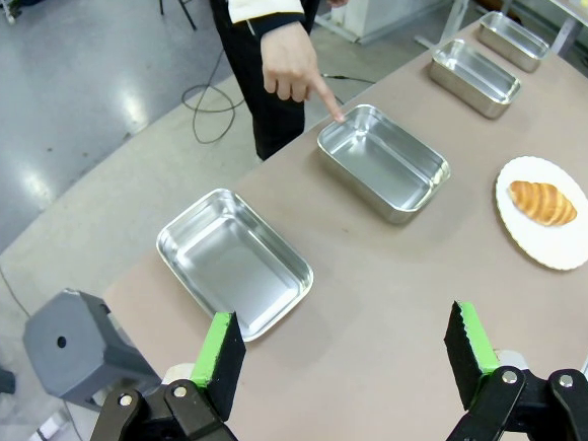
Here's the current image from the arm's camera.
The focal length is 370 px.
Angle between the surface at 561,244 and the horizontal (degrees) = 5
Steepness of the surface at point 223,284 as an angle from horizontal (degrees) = 2
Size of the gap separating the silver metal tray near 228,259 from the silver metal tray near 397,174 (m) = 0.13
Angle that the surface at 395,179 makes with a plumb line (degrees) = 89
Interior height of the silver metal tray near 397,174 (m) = 0.05
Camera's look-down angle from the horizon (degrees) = 62
